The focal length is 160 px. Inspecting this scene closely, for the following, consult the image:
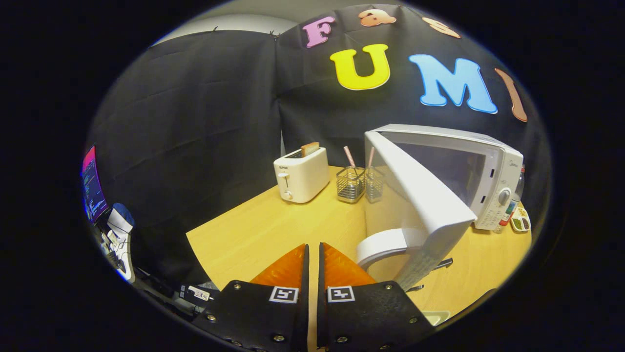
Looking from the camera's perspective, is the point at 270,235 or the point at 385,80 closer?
the point at 270,235

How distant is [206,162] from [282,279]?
0.814 metres

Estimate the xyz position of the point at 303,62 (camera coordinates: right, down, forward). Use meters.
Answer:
(-0.077, -0.804, 0.676)

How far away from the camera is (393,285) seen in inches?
2.51

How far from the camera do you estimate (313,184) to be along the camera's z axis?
1.767 feet

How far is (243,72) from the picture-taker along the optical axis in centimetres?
64.2

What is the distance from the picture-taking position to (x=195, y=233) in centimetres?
41.2

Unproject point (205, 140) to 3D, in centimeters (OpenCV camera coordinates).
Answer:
(-55.4, -24.2, 63.4)

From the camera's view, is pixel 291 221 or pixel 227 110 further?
pixel 227 110

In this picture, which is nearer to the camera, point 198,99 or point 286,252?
point 286,252

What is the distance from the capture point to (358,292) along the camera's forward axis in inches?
2.48

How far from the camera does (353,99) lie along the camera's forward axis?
637 millimetres

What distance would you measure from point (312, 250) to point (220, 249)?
0.853ft

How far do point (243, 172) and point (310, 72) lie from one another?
756 millimetres

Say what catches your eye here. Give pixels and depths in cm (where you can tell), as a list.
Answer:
- counter (253, 230): 42.9 cm
- small tray (520, 221)
- white toaster (302, 174): 47.7 cm
- lit screen (92, 188)

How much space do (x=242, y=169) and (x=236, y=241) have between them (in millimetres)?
557

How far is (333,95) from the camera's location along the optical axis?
2.242ft

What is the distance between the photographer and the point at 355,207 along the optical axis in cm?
47.6
